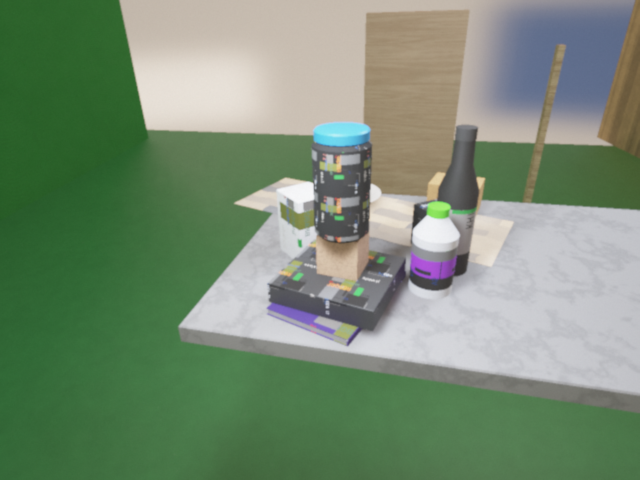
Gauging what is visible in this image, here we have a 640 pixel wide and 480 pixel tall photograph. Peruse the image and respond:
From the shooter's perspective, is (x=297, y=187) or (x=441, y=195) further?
(x=297, y=187)

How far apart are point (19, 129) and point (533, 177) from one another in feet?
13.07

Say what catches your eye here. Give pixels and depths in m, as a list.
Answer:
- box (342,258): 0.580 m
- bottle (462,192): 0.610 m

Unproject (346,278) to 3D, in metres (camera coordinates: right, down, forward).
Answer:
(0.037, 0.054, 0.592)

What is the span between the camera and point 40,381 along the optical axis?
1.74 meters

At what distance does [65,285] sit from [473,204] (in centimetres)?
245.4

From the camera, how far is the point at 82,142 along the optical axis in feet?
13.69

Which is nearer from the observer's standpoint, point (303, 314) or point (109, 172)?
point (303, 314)

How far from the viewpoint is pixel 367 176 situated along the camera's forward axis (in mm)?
525

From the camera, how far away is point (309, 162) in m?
4.38

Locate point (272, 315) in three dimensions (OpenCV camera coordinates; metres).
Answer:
(-0.067, 0.107, 0.594)

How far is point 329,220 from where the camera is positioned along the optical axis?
21.27 inches

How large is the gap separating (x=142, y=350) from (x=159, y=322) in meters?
0.20

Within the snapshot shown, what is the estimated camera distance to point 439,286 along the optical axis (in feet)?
2.00

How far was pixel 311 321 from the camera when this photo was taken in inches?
22.20

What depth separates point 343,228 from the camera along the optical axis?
541 mm

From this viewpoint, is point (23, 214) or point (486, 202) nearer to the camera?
point (486, 202)

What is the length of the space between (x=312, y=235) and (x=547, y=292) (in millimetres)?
371
